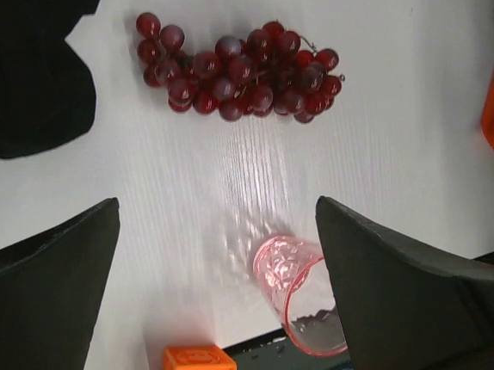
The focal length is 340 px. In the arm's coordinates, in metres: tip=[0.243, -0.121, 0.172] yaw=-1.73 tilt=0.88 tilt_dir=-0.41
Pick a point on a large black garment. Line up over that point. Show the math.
Large black garment: pixel (21, 98)
Going straight down, the gripper lands at: (168, 178)
Gap right in the image ≈ -0.106 m
Gap up in the image ≈ 0.061 m
Image right, in the arm's axes = (cos(yaw), sin(yaw)) = (cos(-1.73), sin(-1.73)) = (-0.159, -0.987)
Image up, in the arm's axes = (-sin(yaw), cos(yaw)) = (0.987, -0.159)
Move = gap right × image right + gap up × image up = -0.106 × (-0.159, -0.987) + 0.061 × (0.987, -0.159) = (0.077, 0.095) m
Goal = tip + move = (0.243, -0.121) + (0.077, 0.095) = (0.320, -0.026) m
Distance to move = √(0.077² + 0.095²) = 0.122 m
Lined up before the move (within 0.02 m)? 0.122 ≥ 0.02, so no
